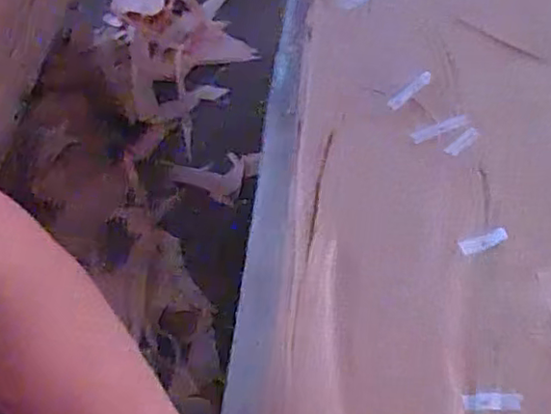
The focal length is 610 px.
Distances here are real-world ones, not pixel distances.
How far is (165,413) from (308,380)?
0.552 feet

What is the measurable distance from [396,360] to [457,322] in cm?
6.2

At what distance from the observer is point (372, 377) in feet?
1.709

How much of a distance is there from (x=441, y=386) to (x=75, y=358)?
11.75 inches

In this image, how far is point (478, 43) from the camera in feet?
2.267

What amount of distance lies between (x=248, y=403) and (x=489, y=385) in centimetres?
20.4

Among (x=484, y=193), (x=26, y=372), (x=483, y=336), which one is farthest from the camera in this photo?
(x=484, y=193)

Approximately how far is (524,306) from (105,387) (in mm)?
343

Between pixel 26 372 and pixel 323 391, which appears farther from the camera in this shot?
pixel 323 391

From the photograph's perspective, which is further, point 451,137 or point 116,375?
point 451,137

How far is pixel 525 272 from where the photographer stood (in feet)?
1.704

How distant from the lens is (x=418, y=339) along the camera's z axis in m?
0.522

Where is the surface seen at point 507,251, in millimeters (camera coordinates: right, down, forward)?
(210, 40, 534)

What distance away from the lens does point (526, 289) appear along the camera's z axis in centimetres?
51.2

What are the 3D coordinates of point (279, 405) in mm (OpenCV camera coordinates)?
(4, 169, 523)

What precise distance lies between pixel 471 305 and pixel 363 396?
122 mm

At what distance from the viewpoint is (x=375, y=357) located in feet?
1.726

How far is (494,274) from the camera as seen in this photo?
20.65 inches

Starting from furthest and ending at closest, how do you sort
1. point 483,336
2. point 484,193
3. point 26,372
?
point 484,193 → point 483,336 → point 26,372

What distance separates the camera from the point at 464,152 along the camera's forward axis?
59.7 cm

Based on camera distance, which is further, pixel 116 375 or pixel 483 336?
pixel 483 336

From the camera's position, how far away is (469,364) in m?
0.504

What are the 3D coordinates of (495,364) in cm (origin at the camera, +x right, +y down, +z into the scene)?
(18.5, 13.2, 49.6)
